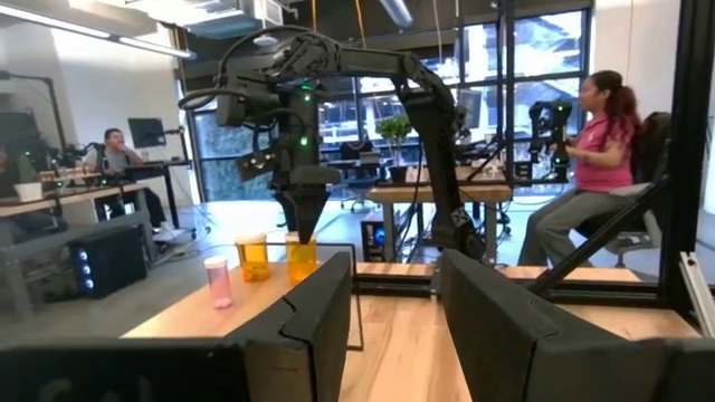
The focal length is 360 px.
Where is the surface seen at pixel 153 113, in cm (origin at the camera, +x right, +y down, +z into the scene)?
(-260.4, -114.4, 450.4)

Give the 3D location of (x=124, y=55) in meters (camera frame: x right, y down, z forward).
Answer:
(-2.769, -1.747, 4.189)

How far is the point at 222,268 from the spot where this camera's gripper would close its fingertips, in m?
0.386

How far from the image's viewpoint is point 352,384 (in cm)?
51.0

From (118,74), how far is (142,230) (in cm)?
202.8

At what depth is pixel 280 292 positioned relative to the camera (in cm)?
48.5

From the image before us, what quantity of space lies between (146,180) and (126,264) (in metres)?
1.115

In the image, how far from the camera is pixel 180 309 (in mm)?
453

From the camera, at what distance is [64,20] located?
3.451 m

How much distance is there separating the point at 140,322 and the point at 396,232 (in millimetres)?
1850

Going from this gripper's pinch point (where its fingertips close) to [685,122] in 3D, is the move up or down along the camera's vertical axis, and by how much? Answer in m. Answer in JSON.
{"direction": "up", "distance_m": 0.151}

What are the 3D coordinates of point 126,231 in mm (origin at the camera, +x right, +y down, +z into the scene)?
(-2038, 237, 3120)

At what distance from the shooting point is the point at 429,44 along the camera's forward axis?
419.4 cm

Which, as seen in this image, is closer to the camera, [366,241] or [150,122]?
[366,241]

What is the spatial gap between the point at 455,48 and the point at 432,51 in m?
0.255

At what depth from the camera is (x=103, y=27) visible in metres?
3.773

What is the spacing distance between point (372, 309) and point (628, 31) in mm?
4027

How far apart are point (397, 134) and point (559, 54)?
2892 millimetres

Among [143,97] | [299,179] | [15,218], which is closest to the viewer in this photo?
[299,179]

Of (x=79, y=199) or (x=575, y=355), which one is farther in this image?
(x=79, y=199)

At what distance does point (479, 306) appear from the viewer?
7.7 centimetres

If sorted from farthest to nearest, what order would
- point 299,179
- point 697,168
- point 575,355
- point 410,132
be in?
point 410,132, point 697,168, point 299,179, point 575,355

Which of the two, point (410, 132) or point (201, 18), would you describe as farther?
point (201, 18)

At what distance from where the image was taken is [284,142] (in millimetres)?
472

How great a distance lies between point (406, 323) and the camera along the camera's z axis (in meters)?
0.660

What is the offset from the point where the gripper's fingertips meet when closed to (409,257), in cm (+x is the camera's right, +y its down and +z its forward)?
(35.9, 38.7, 266.9)

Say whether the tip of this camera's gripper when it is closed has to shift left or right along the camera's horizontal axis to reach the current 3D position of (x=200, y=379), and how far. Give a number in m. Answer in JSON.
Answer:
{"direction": "left", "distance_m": 0.026}
